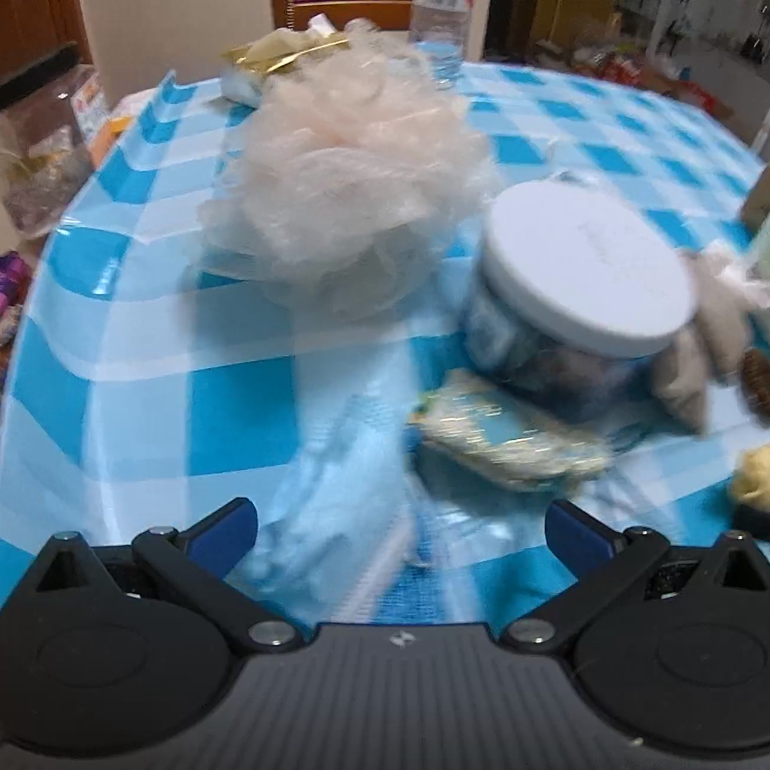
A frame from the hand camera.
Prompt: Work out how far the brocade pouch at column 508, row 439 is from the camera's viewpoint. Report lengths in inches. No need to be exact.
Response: 6

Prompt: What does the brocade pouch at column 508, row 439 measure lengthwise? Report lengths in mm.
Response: 75

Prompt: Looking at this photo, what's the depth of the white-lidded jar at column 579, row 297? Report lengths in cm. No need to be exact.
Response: 15

